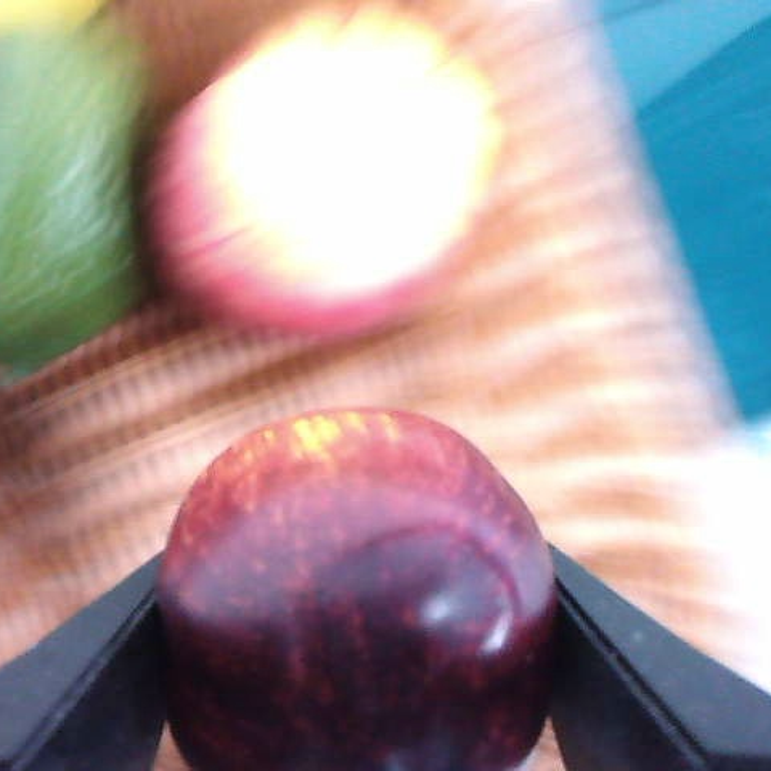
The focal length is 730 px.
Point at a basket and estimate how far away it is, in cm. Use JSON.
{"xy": [365, 395], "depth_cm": 23.2}
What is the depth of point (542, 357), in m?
0.197
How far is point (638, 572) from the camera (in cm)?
19.4
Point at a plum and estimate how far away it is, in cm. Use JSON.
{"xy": [358, 593], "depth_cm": 8.3}
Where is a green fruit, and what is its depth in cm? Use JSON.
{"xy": [20, 187], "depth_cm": 16.8}
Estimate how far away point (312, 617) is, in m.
0.083
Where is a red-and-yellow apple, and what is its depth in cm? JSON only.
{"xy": [331, 171], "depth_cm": 16.6}
